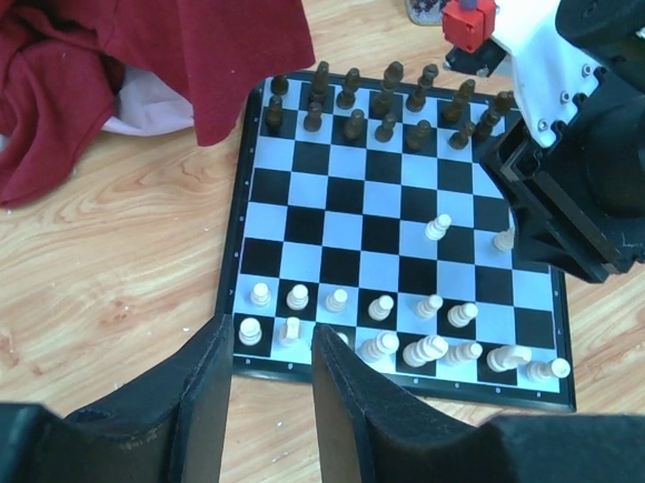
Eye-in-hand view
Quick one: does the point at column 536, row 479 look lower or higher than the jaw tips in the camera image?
Lower
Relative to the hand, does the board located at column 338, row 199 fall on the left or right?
Right
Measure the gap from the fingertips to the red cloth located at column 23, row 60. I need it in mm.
313 mm
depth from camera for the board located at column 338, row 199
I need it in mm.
405 mm
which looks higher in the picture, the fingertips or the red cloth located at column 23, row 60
The red cloth located at column 23, row 60
